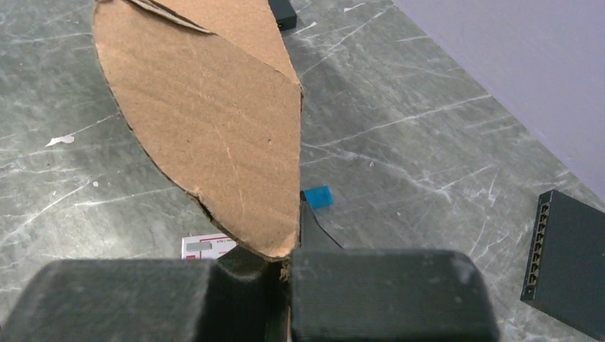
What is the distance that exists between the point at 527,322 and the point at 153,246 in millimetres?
456

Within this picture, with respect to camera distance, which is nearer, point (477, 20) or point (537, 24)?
point (537, 24)

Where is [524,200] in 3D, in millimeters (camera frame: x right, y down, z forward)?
(308, 44, 436)

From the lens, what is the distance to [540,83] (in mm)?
445

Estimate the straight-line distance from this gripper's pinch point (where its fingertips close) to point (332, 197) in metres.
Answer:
0.263

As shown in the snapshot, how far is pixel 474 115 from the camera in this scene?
48.8 centimetres

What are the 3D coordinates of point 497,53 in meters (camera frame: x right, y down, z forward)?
(0.292, -0.180, 0.473)

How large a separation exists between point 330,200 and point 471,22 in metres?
0.367

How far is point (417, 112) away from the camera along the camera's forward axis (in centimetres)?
47.9

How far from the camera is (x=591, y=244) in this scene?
0.391 metres

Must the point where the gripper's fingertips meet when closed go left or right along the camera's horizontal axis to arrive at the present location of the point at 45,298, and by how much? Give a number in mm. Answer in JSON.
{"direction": "left", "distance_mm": 21}

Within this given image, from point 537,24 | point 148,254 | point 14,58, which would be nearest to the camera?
point 148,254

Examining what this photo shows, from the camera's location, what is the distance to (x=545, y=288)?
14.36 inches

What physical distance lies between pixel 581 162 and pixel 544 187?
6.9 cm

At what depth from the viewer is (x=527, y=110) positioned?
0.480 metres

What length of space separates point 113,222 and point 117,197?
32 mm

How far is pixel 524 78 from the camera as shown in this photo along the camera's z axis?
1.509 ft

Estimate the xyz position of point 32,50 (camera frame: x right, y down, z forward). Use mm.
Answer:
(-409, -177, 455)

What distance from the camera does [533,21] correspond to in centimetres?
41.3

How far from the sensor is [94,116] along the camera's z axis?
421mm

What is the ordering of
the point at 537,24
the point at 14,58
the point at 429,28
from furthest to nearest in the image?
1. the point at 429,28
2. the point at 14,58
3. the point at 537,24

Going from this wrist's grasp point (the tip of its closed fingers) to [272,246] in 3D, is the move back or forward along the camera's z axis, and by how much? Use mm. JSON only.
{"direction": "back", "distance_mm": 64}

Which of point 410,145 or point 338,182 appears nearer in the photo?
point 338,182

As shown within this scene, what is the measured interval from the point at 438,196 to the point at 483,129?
0.482ft

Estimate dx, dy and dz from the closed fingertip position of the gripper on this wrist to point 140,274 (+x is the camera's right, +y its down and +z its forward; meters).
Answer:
(-0.012, -0.008, -0.117)

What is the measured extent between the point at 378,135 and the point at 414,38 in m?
0.221

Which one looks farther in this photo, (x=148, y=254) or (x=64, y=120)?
(x=64, y=120)
